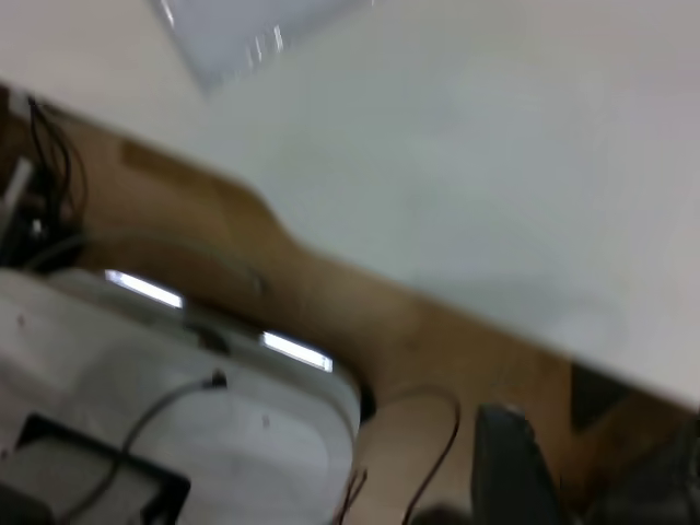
What's the range from the camera to the bag near (253, 26)? (Unit: mm)
464
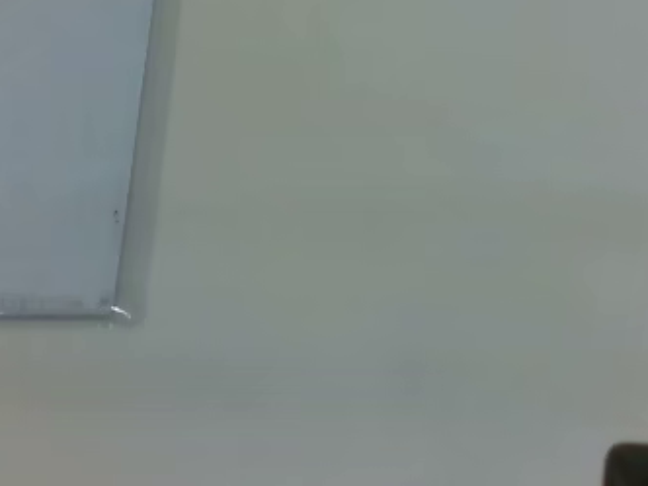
What's the range from the camera to pixel (270, 315)? (Unit: mm)
533
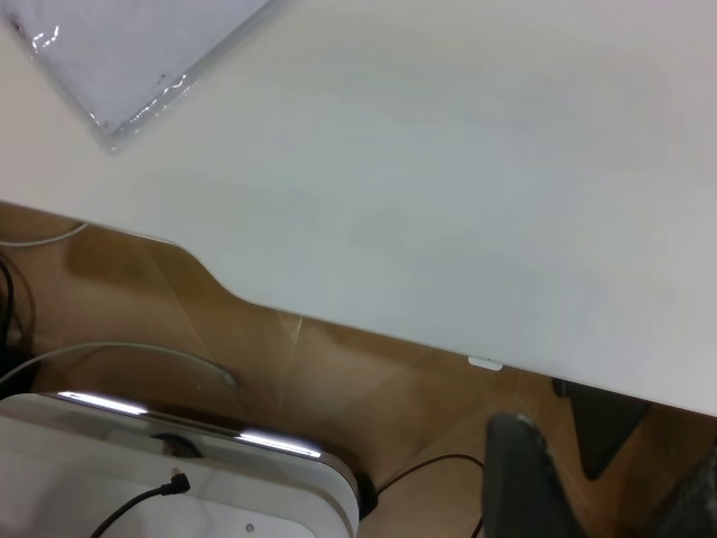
What's the range from the camera to pixel (381, 266)? (Unit: mm)
429
